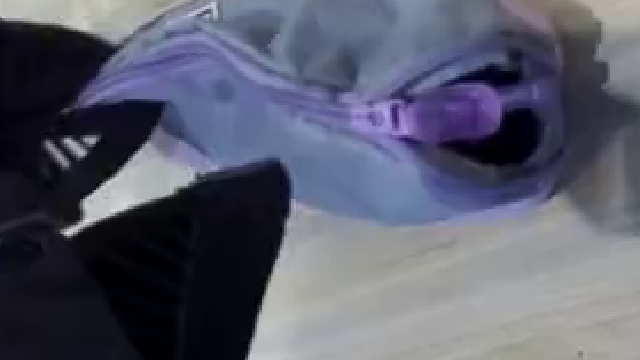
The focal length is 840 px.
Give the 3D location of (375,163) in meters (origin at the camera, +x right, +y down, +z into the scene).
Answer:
(0.019, -0.005, 0.284)

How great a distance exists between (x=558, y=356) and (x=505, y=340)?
0.024 metres

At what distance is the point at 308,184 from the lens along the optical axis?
330 millimetres

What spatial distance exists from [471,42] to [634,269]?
0.119 metres

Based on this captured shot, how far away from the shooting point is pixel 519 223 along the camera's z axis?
1.115 ft

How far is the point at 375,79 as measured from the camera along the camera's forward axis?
0.931 ft

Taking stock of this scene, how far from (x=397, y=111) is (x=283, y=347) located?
0.195m

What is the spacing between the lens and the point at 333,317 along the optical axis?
15.96 inches

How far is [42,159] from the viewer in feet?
1.140

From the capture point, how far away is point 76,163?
0.355 meters

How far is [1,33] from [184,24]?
0.237 feet

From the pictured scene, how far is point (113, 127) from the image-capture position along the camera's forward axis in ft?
1.163

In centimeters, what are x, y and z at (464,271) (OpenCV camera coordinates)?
(6.2, 4.0, 36.0)

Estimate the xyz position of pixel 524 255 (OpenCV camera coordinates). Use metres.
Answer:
(0.084, 0.032, 0.341)

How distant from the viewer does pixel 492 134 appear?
0.890 feet

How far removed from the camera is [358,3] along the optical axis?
307 millimetres

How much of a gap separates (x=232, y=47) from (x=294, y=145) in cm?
4.2

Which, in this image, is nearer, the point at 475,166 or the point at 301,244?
the point at 475,166

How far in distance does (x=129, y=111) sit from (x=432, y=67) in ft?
0.457
